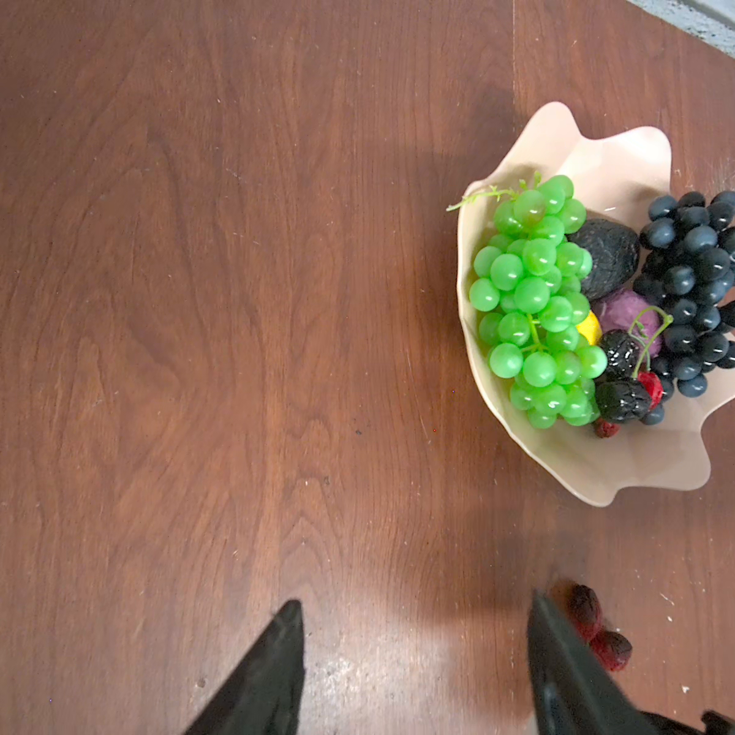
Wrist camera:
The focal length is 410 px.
What is the full left/right, up/down, forward/back move of the jaws toward the avocado seen at x=607, y=256 in m? Just the number. Count right and down and forward as positive.
Answer: +0.128, -0.032, +0.216
Which direction and how far sideways to align the fingertips with the lemon seen at x=589, y=327 in m? Just the number. Positive means right.
Answer: +0.113
Report the depth value at the purple fruit seen at x=627, y=312. Give it in m. Just the number.
Answer: 0.286
I'm aiming for the pale pink fruit bowl seen at x=642, y=471: left or right from here?
Answer: right
How far ahead of your fingertips is the pale pink fruit bowl seen at x=642, y=471, counting only the way the gripper faces in m? Just the number.
Answer: 0.162
How far does the hand need to go straight ahead to be even with the lemon seen at x=589, y=327 in m? Just the number.
Answer: 0.190
Would moving the gripper 0.086 m in its pointing direction leave it still before the cherry seen at x=651, y=384? Return a boolean.
Answer: True
